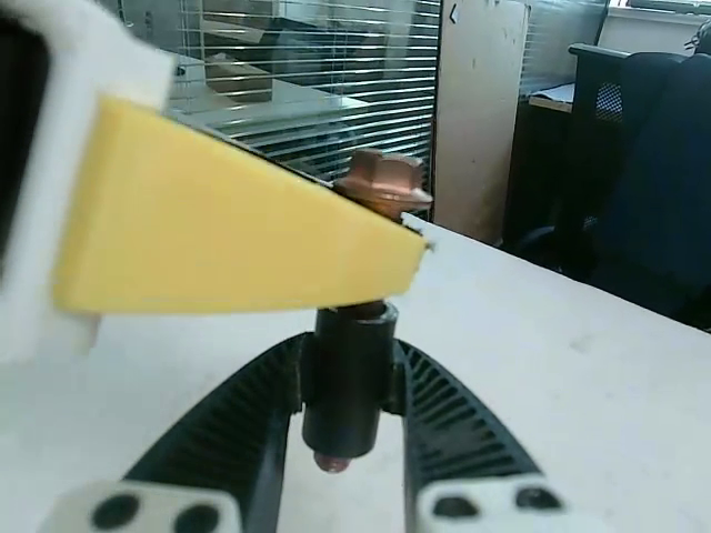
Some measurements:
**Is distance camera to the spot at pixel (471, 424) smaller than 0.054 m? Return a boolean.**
false

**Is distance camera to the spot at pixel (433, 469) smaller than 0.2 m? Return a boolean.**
true

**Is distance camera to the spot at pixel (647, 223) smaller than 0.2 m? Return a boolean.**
false

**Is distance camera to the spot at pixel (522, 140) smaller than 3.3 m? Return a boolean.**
true

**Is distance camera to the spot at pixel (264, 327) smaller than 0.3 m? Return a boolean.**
false

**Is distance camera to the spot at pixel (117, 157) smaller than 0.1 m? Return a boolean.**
true

